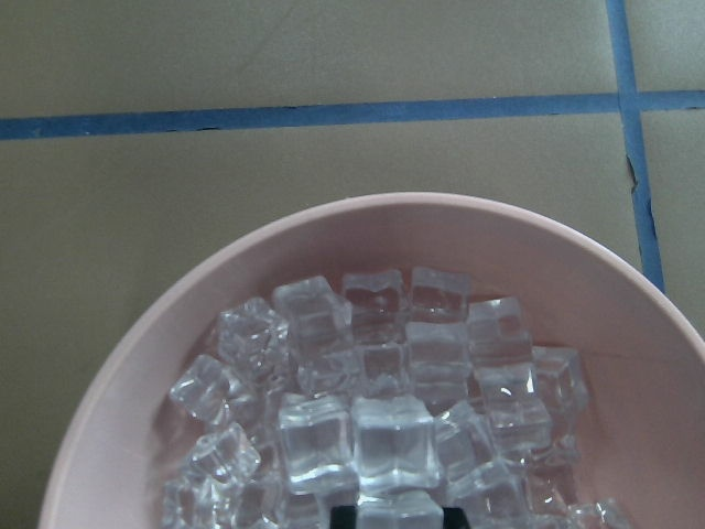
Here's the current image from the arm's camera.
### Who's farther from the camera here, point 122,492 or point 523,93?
point 523,93

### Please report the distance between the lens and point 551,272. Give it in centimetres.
16.9 centimeters

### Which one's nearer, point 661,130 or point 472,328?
point 472,328

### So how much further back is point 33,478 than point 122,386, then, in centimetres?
7.9 centimeters

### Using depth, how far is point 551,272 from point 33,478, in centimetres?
22.9 centimeters

